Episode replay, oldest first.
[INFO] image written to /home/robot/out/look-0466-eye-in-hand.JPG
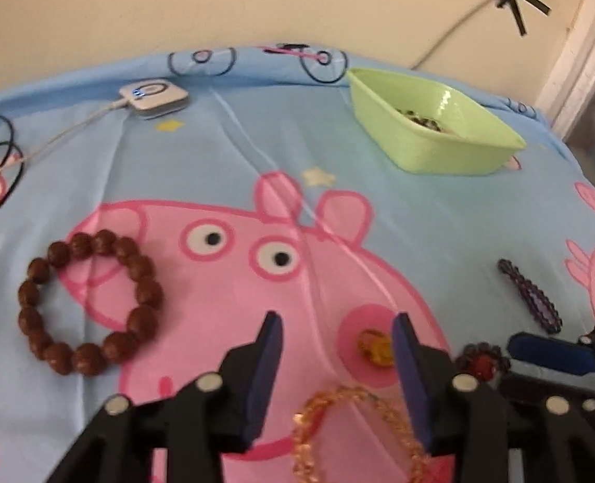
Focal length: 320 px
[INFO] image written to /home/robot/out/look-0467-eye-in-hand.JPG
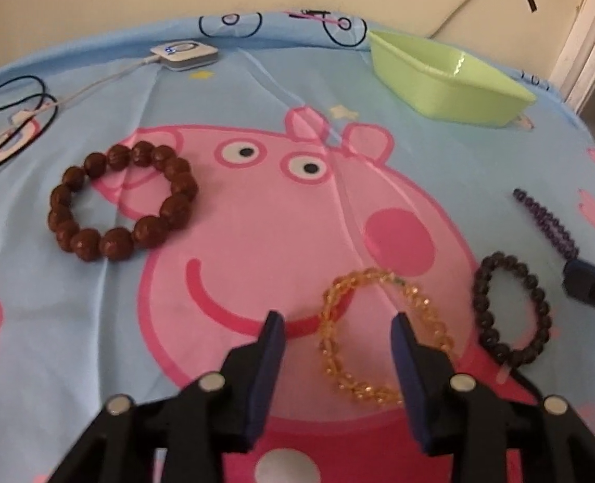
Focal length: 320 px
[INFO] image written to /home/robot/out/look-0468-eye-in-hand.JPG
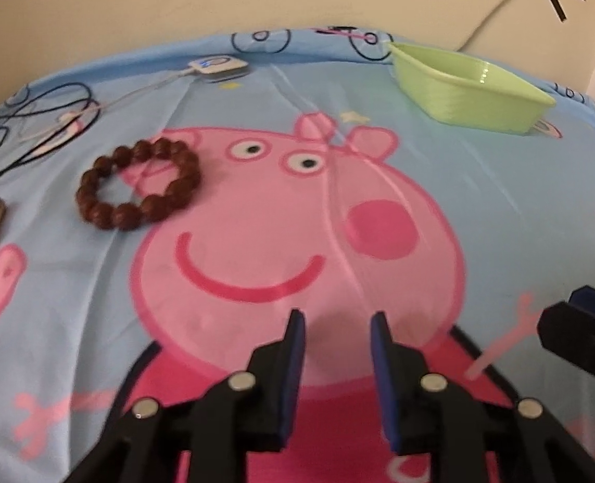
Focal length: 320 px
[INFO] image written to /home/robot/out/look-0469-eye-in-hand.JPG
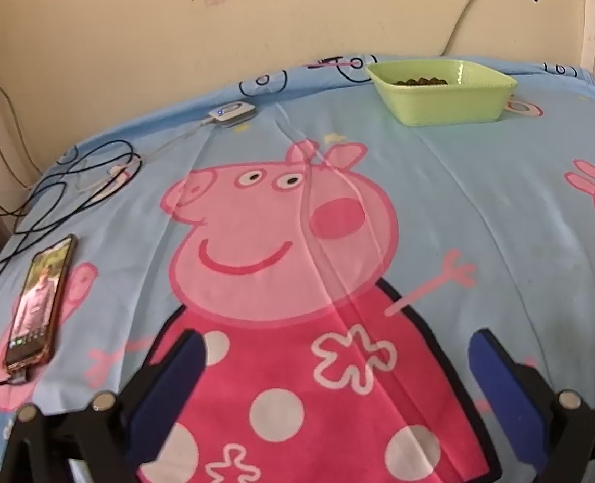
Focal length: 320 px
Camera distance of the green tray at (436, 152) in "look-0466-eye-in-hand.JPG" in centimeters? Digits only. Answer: 25.4
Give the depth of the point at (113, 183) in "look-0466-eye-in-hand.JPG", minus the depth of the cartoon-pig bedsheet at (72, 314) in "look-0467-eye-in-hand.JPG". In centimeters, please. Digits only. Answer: 9.7
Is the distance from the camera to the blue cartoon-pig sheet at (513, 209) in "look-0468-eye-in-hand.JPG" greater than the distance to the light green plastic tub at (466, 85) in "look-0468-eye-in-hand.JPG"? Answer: no
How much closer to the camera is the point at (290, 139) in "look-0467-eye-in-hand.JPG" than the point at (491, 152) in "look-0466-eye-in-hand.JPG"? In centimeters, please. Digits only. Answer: 4.6
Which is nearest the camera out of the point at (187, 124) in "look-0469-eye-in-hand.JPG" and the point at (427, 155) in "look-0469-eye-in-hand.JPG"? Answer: point at (427, 155) in "look-0469-eye-in-hand.JPG"
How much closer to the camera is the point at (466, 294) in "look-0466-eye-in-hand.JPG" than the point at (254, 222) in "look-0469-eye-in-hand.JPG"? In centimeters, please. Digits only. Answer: 7.0
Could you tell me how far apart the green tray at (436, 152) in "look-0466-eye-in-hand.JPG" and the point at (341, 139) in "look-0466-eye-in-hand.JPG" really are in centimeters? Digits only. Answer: 9.3
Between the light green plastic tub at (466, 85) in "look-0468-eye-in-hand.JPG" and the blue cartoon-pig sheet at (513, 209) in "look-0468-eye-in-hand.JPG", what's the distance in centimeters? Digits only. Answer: 12.6
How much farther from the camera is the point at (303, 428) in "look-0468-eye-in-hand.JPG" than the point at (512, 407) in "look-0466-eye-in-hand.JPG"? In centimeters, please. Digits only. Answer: 4.2
